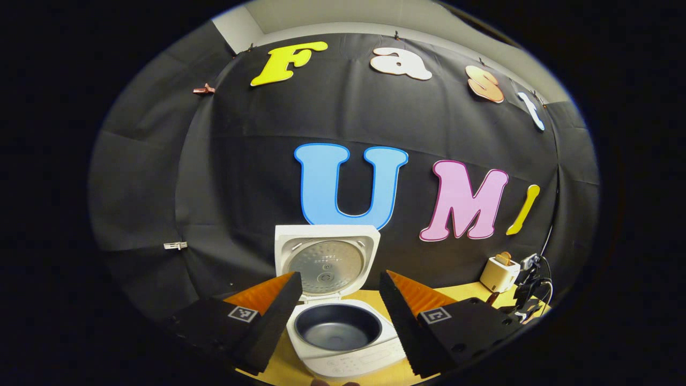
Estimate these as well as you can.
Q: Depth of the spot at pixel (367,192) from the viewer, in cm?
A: about 49.0 centimetres
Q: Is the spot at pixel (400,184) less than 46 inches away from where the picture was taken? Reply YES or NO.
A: YES
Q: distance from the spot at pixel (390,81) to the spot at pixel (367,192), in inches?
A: about 16.7 inches
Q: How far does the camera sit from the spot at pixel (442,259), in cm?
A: about 52.8 centimetres
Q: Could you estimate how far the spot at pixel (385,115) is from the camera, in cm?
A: about 44.4 centimetres
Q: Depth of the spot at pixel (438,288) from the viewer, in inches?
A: about 22.8 inches
